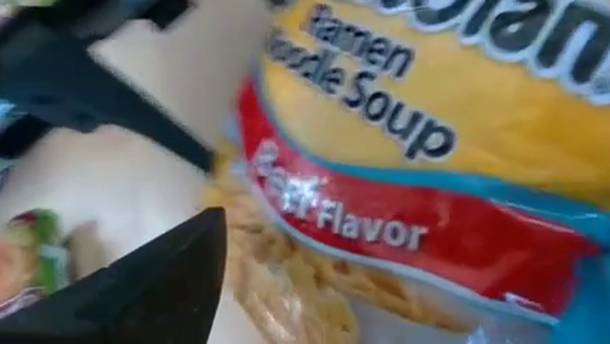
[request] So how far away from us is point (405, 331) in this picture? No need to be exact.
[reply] It's about 13cm away.
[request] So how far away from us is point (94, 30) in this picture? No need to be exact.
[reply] It's about 16cm away.
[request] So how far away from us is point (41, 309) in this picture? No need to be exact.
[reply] It's about 6cm away.
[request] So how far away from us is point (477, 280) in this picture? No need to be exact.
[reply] It's about 9cm away.
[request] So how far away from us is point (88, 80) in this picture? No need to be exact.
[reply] It's about 15cm away.
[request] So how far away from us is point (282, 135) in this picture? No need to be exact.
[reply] It's about 13cm away.
